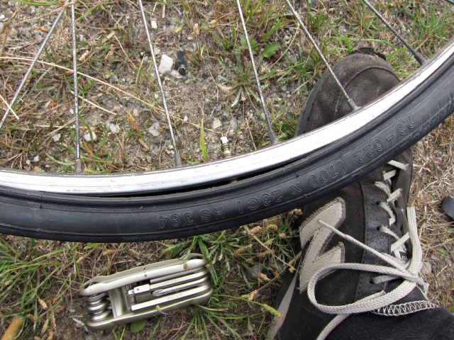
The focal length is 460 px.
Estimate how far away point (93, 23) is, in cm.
34.6
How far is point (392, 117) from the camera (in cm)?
25.3
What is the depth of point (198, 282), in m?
0.311
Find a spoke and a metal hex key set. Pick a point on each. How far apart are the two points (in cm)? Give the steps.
Spoke: at (75, 88), depth ≈ 27.4 cm
Metal hex key set: at (147, 290), depth ≈ 30.5 cm
Offset across the image ≈ 13.3 cm
Depth offset = 30.5 - 27.4 = 3.1 cm
Straight-line distance = √(offset across the image² + depth offset²) = √(13.3² + 3.1²) = 13.7 cm
